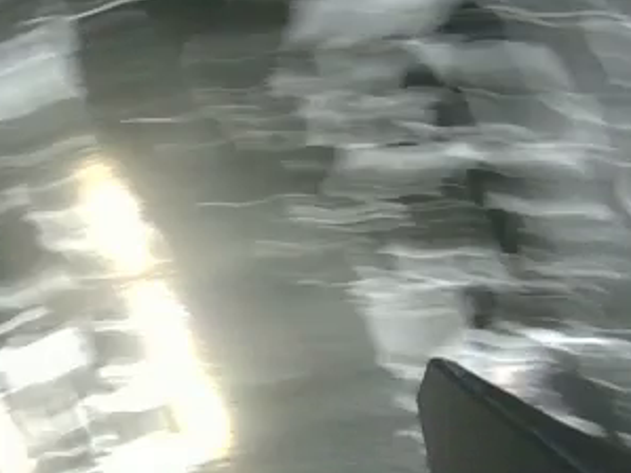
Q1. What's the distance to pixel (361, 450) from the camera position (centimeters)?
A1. 31.8 cm

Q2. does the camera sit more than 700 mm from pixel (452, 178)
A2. no

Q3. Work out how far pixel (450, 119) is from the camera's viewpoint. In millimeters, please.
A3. 276 mm

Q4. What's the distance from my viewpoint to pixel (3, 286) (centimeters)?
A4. 30.8 cm

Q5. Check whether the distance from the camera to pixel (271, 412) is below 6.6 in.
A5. no

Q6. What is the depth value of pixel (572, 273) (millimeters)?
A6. 289 mm

